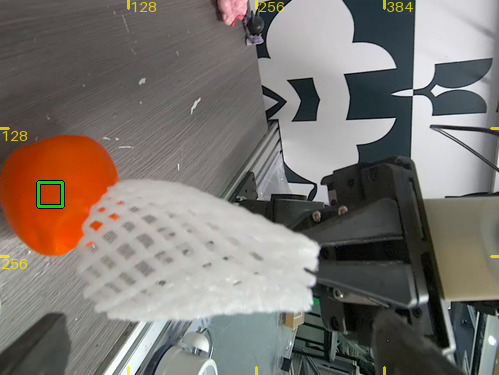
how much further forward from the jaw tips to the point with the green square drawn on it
Approximately 98 millimeters.
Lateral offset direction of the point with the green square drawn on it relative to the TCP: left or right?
Left.
